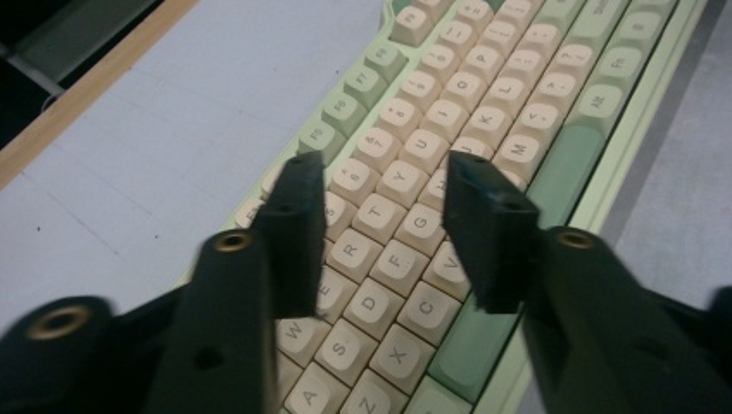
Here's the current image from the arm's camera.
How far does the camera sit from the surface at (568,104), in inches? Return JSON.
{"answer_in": 6.3}
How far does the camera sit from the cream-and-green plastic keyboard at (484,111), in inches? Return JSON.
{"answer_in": 6.6}
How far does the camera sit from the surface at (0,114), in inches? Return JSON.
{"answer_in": 48.1}
